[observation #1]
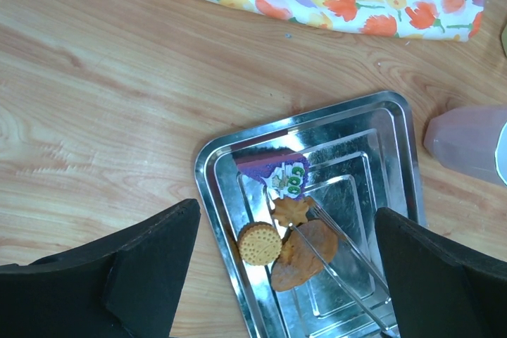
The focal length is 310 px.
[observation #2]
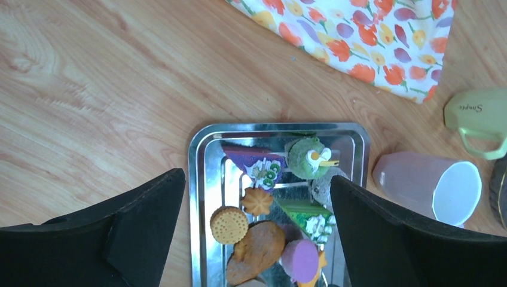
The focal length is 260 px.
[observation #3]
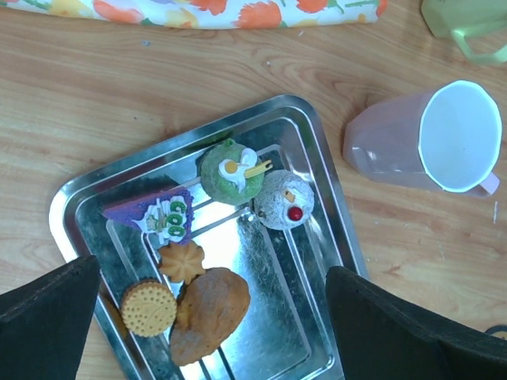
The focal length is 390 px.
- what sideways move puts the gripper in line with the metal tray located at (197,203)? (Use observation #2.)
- 0.075 m left
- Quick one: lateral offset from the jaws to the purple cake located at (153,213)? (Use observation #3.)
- 0.048 m left
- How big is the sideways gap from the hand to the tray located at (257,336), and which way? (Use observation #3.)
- 0.043 m right
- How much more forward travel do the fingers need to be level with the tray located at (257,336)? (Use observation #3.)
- 0.081 m
